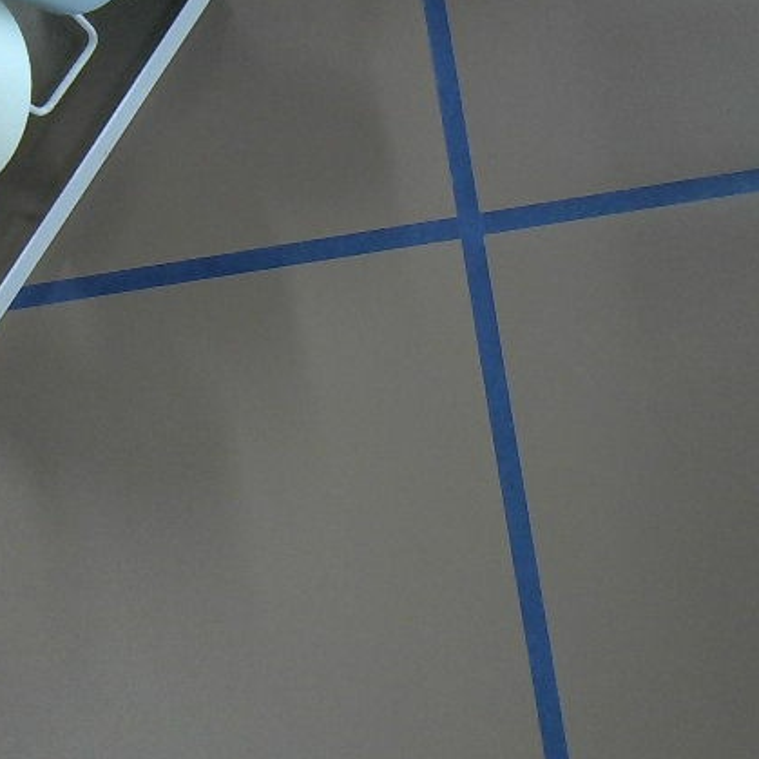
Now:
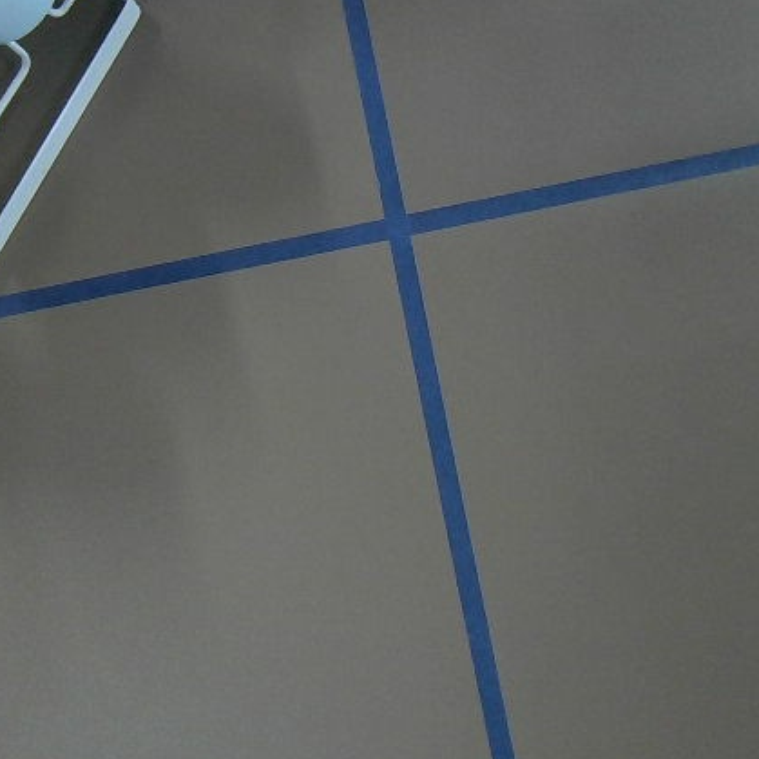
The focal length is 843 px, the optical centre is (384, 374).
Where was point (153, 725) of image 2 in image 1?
[192, 737]
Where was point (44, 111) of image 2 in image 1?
[108, 92]
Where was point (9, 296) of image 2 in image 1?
[64, 281]
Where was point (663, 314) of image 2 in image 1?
[747, 327]
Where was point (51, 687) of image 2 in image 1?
[87, 692]
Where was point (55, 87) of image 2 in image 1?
[120, 68]
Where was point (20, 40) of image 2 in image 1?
[89, 15]
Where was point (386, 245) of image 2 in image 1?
[458, 244]
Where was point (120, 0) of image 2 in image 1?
out of view
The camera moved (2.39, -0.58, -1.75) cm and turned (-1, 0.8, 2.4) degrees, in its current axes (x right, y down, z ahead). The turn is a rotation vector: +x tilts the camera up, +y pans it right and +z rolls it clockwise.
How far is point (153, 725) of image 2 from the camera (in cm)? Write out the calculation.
Match in image 1: (192, 737)
Lens distortion: small
Without the rotation = (192, 737) rotated by (1, -0.8, -2.4) degrees = (196, 729)
Parallax in x = 196 - 153 = 43 px
Pixels from centre = 196 - 384 = -188 px
Depth = (focal length * move right - pixels from centre * move ahead) / parallax = (843 * 2.39 - (-188) * (-1.75)) / 43 = (2014.77 - 329) / 43 = 1685.77 / 43 = 39.2 cm
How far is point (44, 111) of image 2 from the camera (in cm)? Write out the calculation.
Match in image 1: (108, 92)
Lens distortion: small
Without the rotation = (108, 92) rotated by (1, -0.8, -2.4) degrees = (81, 86)
Parallax in x = 81 - 44 = 37 px
Pixels from centre = 81 - 384 = -303 px
Depth = (focal length * move right - pixels from centre * move ahead) / parallax = (843 * 2.39 - (-303) * (-1.75)) / 37 = (2014.77 - 530.25) / 37 = 1484.52 / 37 = 40.1 cm
